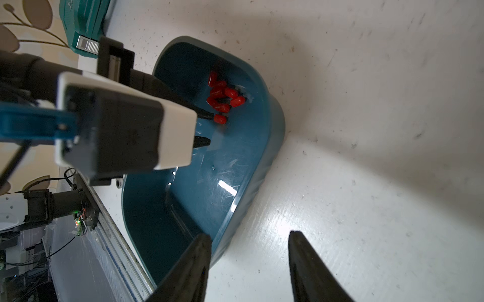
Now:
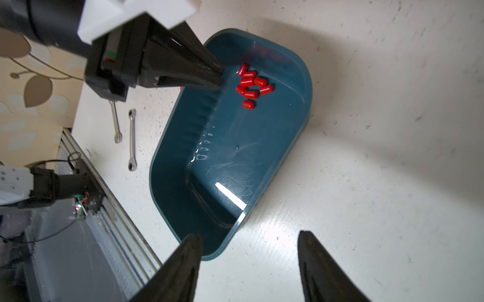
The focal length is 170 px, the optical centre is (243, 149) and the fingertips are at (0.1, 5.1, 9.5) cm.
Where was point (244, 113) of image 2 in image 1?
[216, 129]
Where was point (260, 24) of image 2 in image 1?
[229, 23]
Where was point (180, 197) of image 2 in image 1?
[159, 220]
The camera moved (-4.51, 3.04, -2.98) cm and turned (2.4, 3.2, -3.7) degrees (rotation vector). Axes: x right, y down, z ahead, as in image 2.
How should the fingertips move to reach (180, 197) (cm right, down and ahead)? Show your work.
Match in image 1: (159, 220)
Lens distortion: small
With the camera's turn undone = (159, 220) rotated by (-2.4, -3.2, 3.7) degrees = (140, 225)
Parallax in x = 140 - 180 = -40 px
Pixels from centre = 140 - 243 = -103 px
Depth = (focal length * move right - pixels from centre * move ahead) / parallax = (170 * (-4.51) - (-103) * (-2.98)) / (-40) = (-766.7 - 306.94) / (-40) = -1073.64 / (-40) = 26.8 cm
Right of the camera: about -10.0 cm
Down from the camera: about 7.2 cm
Offset = (right, down, depth) - fingertips = (-10.0, 7.2, 26.8) - (0.1, 5.1, 9.5) = (-10.1, 2.1, 17.3) cm
Would the fingertips close on that exact spot? no
